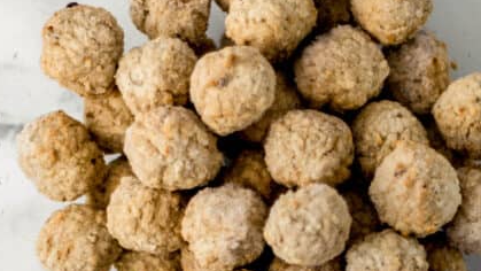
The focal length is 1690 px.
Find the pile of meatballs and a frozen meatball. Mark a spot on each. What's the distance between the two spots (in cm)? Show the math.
Pile of meatballs: pixel (277, 177), depth ≈ 60.5 cm
Frozen meatball: pixel (172, 149), depth ≈ 59.3 cm
Offset across the image ≈ 3.7 cm
Depth offset = 60.5 - 59.3 = 1.2 cm
Straight-line distance = √(offset across the image² + depth offset²) = √(3.7² + 1.2²) = 3.9 cm
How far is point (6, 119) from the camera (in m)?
0.67
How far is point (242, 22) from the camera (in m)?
0.60
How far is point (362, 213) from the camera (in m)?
0.62
